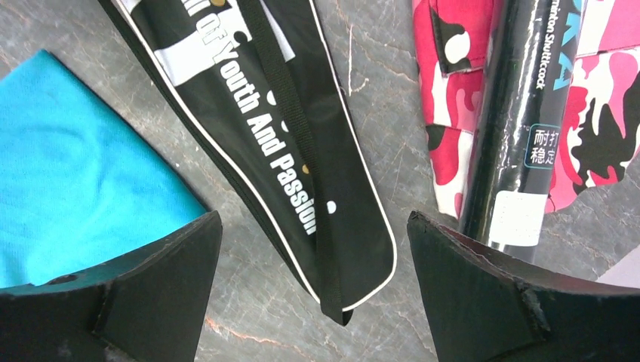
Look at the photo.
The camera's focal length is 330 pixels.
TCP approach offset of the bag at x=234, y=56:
15.9 cm
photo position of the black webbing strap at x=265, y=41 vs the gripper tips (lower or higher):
higher
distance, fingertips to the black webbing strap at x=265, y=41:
16.9 cm
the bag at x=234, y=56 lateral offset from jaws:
6.5 cm left
